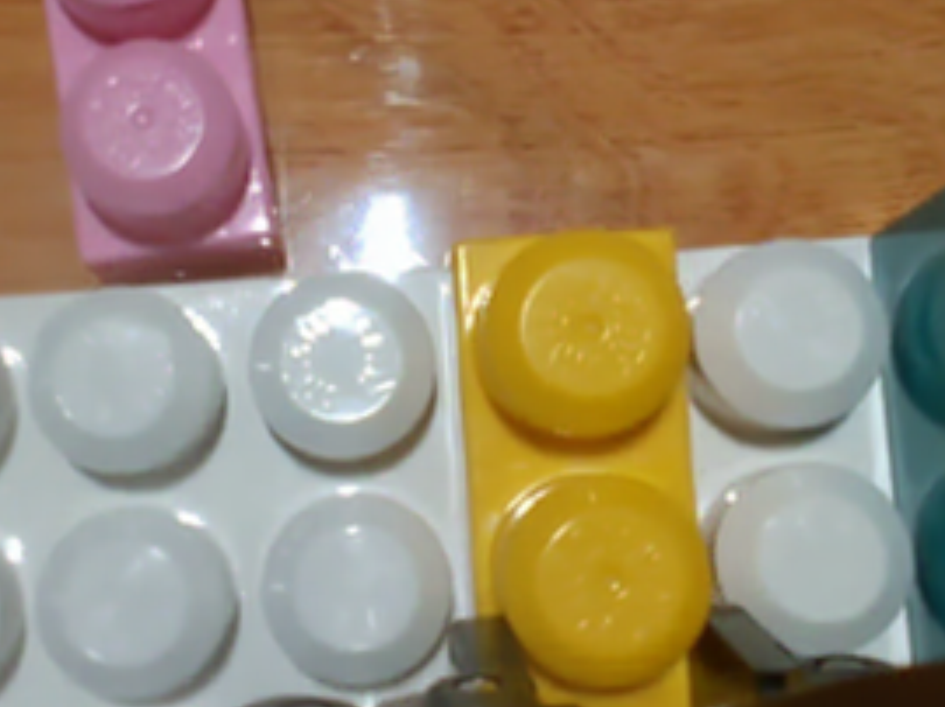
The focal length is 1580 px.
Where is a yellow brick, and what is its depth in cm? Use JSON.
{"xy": [593, 572], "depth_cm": 18.9}
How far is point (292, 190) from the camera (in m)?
0.262
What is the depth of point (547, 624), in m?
0.188
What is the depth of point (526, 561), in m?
0.191
